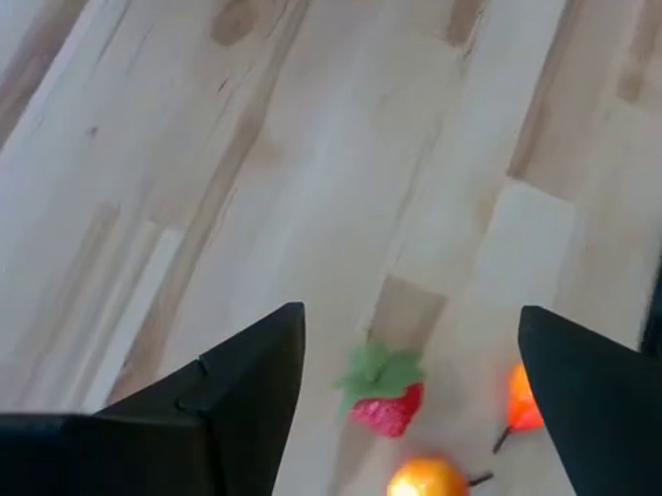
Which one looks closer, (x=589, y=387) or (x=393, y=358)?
(x=589, y=387)

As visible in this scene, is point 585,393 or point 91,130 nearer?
point 585,393

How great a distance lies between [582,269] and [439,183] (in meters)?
0.09

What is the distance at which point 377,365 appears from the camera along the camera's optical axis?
0.19m

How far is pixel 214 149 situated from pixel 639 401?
0.645ft

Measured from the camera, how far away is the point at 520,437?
206 millimetres

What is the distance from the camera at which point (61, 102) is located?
0.703 feet

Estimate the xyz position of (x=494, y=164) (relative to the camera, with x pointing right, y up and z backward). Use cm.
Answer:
(8.4, 4.3, -22.3)

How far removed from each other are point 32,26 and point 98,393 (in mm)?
170

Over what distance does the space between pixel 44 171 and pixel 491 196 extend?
0.21 meters

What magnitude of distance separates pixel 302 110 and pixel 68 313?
0.457 feet

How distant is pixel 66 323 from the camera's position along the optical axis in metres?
0.20

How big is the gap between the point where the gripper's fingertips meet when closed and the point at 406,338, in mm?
105

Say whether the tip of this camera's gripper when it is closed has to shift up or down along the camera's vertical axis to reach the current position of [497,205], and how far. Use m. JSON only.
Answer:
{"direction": "up", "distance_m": 0.041}

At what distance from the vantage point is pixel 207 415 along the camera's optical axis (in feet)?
0.20

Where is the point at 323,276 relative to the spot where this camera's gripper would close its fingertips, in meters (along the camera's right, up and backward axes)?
(-0.023, 0.007, -0.103)

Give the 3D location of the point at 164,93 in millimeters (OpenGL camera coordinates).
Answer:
(-78, 73, -218)

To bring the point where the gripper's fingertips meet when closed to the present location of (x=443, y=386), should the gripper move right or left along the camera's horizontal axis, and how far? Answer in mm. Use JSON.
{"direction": "right", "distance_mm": 34}

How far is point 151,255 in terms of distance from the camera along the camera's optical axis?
0.21 meters

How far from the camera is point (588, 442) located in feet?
0.24

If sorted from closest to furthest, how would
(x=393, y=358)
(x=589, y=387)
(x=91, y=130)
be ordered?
1. (x=589, y=387)
2. (x=393, y=358)
3. (x=91, y=130)

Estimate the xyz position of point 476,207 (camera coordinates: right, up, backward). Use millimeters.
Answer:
(74, 20, -220)

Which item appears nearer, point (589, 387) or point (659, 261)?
point (589, 387)

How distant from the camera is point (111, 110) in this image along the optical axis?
0.21 meters

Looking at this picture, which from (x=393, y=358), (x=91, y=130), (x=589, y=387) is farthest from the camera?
(x=91, y=130)

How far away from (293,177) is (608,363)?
169 millimetres

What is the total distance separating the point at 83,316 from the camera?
0.20 meters
